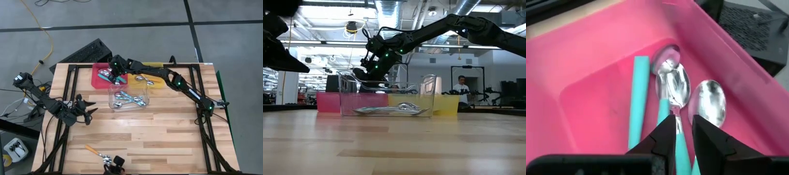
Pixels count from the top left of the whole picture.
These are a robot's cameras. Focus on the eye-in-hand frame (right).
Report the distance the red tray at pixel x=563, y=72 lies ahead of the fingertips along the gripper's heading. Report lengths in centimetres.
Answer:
9.0 cm
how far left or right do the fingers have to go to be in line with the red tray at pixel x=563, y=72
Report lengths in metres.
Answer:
Left: 0.130 m
